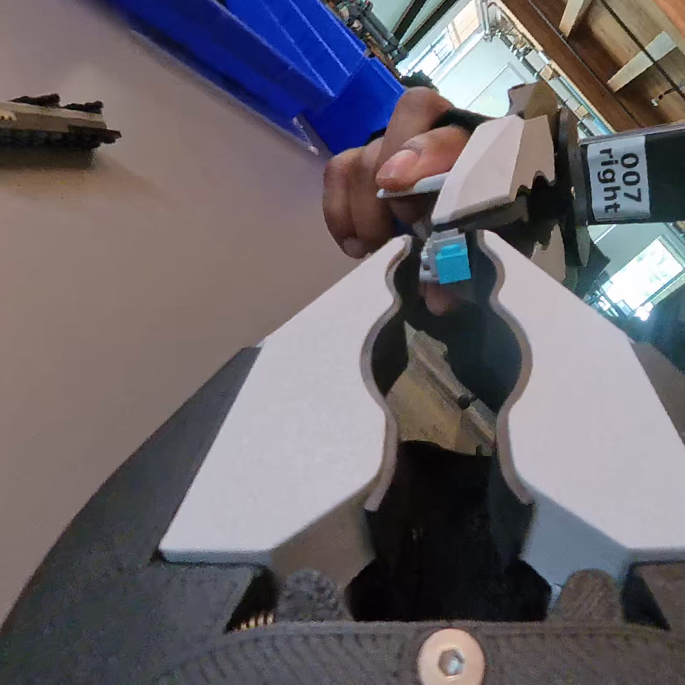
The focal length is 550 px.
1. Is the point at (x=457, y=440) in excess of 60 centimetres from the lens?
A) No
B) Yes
B
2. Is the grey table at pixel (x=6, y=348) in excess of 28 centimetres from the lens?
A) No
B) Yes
A
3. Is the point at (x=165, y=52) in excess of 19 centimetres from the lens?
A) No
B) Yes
B
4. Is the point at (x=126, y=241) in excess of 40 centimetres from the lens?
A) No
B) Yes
A
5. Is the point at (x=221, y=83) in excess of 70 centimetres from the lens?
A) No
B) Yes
A
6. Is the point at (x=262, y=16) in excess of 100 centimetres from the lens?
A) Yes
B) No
B
